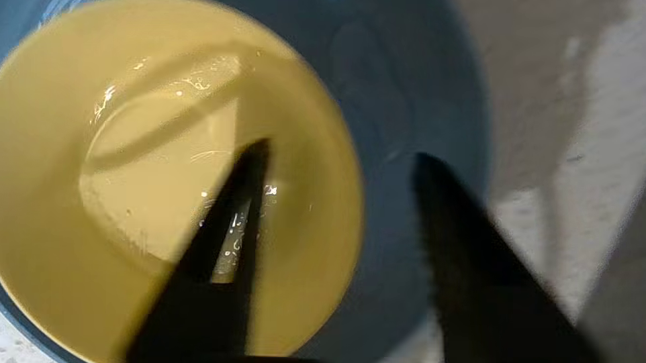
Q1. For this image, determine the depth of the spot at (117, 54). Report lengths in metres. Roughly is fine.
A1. 0.14 metres

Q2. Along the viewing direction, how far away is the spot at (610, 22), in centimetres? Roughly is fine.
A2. 16 centimetres

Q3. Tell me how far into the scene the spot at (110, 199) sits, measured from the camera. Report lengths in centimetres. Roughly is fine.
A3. 16 centimetres

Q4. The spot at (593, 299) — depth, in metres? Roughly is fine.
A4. 0.18 metres

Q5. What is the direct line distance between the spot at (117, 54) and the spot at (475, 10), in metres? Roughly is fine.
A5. 0.13 metres

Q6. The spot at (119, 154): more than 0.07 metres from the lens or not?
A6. yes

